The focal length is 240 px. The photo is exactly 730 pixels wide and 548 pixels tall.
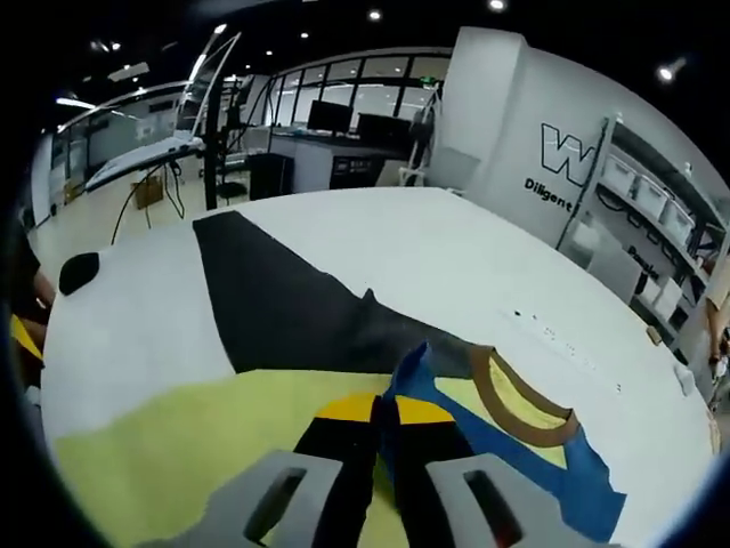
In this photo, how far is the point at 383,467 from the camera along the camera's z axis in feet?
0.397

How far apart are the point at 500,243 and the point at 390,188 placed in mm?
355

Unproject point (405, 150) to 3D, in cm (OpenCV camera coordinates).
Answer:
(27.5, -144.4, 225.6)

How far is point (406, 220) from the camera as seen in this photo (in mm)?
476

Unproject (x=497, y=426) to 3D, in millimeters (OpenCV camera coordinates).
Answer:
(94, 111, 152)

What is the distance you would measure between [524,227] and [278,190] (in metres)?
2.453

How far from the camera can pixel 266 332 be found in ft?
0.601

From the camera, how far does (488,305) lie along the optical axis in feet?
0.971

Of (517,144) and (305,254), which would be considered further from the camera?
(517,144)

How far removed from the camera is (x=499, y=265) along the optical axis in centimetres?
41.2

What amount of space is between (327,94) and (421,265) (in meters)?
5.018

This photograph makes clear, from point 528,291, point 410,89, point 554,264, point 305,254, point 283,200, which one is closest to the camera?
point 305,254

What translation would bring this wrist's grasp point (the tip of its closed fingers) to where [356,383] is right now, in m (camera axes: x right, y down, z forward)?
(-0.028, 0.015, 0.037)

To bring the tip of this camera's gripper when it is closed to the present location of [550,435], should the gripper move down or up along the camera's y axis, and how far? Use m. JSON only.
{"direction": "down", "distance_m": 0.077}

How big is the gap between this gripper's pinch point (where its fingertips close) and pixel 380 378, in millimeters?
47

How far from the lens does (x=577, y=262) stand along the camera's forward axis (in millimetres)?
1305

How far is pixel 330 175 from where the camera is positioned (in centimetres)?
181.0

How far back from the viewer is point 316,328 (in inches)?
7.84

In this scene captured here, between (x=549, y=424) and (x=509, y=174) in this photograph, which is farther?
(x=509, y=174)

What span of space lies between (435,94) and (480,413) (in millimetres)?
2563

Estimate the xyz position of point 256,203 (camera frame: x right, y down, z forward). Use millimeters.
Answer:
(-240, -160, 405)

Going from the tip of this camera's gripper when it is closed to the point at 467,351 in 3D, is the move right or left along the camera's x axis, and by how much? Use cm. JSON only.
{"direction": "right", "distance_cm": 7.1}

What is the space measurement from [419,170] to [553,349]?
2.238 m

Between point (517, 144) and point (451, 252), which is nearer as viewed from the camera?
point (451, 252)

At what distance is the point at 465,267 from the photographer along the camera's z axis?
0.369 metres

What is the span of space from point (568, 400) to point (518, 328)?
0.117m

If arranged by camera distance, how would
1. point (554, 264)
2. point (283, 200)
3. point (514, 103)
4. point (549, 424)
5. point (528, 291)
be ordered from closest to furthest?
1. point (549, 424)
2. point (528, 291)
3. point (283, 200)
4. point (554, 264)
5. point (514, 103)
